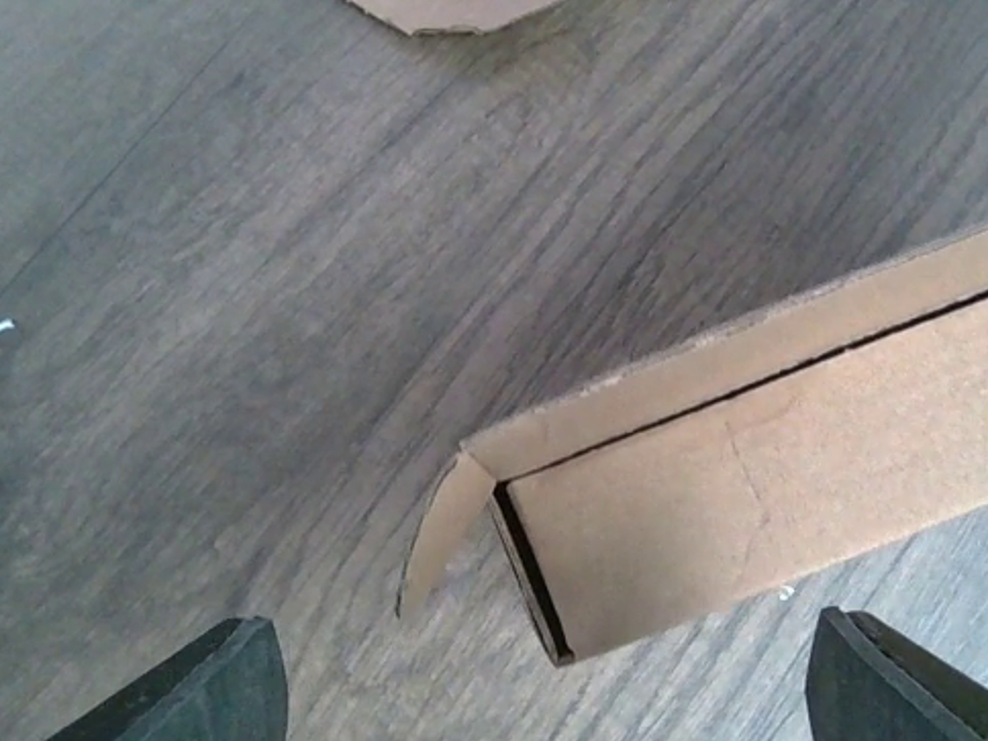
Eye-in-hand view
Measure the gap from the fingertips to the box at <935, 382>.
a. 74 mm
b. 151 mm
a
